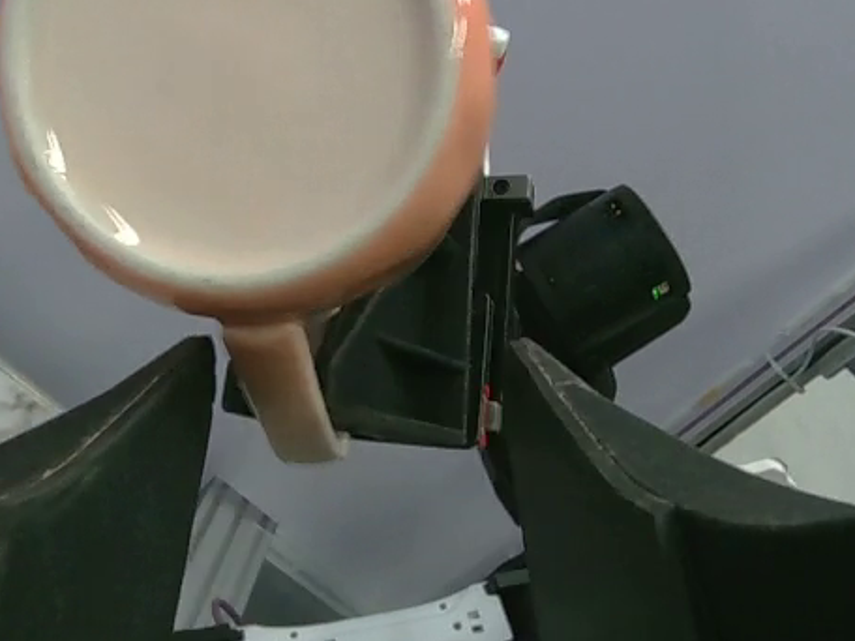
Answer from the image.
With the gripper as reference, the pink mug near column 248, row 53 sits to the left.
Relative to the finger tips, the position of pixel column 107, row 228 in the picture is higher.
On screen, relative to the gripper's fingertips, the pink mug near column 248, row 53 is higher.
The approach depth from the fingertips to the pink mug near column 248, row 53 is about 0.8 centimetres.
